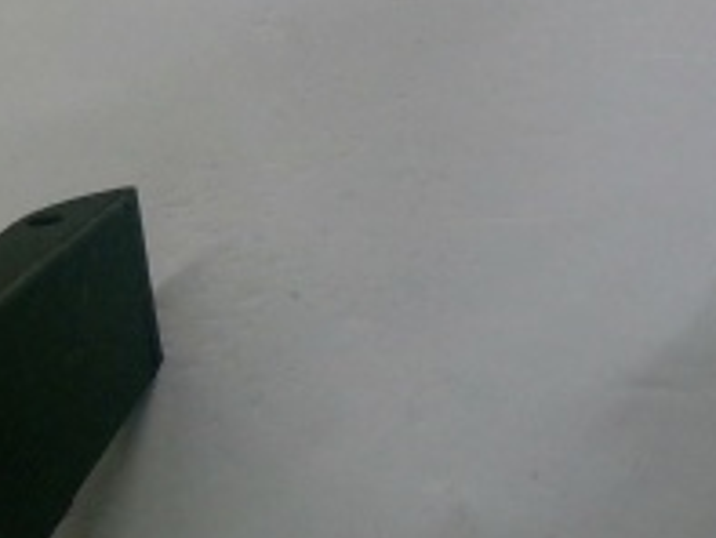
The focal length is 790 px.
How far off is pixel (561,99) from whoever took this picture?
The z-distance from the camera to pixel (561,99) is 11 cm.
what is distance of pixel (245,336) to the camera
Pixel (245,336) sits 10 cm from the camera.
How far does pixel (674,394) lie from the point of view of this shot?
Pixel (674,394) lies at roughly 9 cm from the camera.
From where this photo was taken, how far away is pixel (56,481)?
Pixel (56,481) is at a depth of 8 cm.
Give the depth of pixel (692,256) relative to the camera.
The photo places pixel (692,256) at a depth of 10 cm.
Please give distance of pixel (557,219) from pixel (692,256).
The distance of pixel (557,219) from pixel (692,256) is about 2 cm.
Determine the distance from pixel (561,99) to pixel (419,456).
Between pixel (561,99) and pixel (419,456), the distance is 5 cm.
